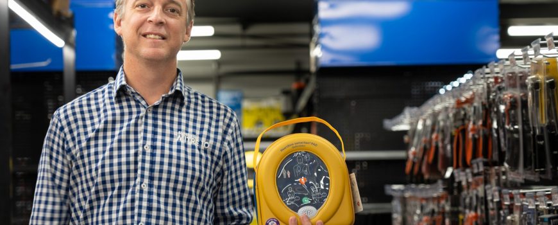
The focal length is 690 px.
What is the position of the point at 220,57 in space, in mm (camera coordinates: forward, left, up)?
(13016, 1092, 1032)

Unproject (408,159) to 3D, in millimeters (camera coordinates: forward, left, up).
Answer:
(5297, -995, -361)

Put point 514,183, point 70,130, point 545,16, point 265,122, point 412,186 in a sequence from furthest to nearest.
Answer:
point 265,122, point 545,16, point 412,186, point 514,183, point 70,130

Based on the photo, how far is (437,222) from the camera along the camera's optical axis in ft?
14.3

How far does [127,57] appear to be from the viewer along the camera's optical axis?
79.5 inches

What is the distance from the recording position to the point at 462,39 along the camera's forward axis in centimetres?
646

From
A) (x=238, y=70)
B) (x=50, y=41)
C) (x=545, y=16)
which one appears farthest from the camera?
(x=238, y=70)

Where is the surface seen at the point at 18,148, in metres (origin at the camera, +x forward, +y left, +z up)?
(3.88, 1.46, -0.20)

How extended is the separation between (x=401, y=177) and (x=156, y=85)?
490 cm

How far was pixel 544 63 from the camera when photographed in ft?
9.26

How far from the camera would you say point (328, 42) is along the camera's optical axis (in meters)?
6.48

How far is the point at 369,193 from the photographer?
6.57 m

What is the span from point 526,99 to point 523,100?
0.02 metres

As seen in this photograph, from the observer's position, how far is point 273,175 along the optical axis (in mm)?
2043

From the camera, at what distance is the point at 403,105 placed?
261 inches

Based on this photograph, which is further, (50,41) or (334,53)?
(334,53)

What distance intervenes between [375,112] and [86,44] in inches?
108

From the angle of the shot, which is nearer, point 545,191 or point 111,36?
point 545,191

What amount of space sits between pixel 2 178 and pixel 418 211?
117 inches

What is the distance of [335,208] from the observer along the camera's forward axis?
79.4 inches

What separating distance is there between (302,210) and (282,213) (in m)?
0.06

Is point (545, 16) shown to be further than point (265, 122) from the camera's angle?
No

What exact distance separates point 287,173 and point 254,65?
11590 millimetres
